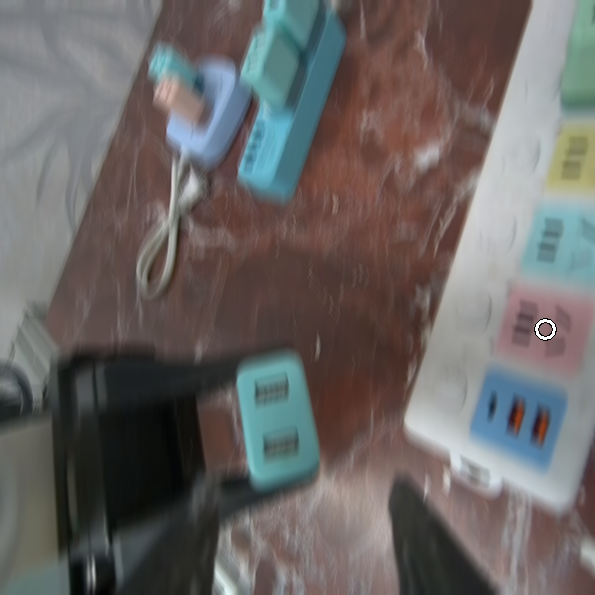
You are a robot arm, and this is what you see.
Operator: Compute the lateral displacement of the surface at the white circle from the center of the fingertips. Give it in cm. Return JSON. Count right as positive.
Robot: {"right_cm": 12.2}
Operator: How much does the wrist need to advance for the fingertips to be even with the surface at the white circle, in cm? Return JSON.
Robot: {"answer_cm": 7.8}
